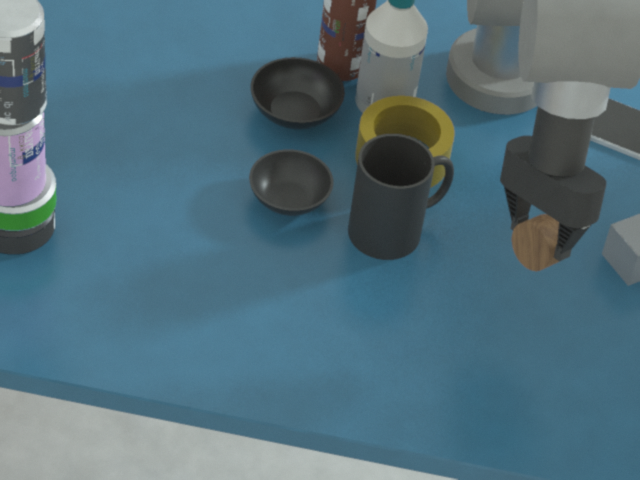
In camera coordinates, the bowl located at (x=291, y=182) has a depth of 1.99 metres.
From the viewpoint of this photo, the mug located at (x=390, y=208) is 1.87 metres away.
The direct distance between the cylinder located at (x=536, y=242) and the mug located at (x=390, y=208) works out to 0.17 metres.
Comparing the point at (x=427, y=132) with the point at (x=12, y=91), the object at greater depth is the point at (x=427, y=132).
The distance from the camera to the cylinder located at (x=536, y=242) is 1.78 metres.
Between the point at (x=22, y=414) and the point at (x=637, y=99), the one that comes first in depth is the point at (x=637, y=99).
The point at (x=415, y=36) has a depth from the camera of 1.99 metres.
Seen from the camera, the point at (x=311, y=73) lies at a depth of 2.08 metres.
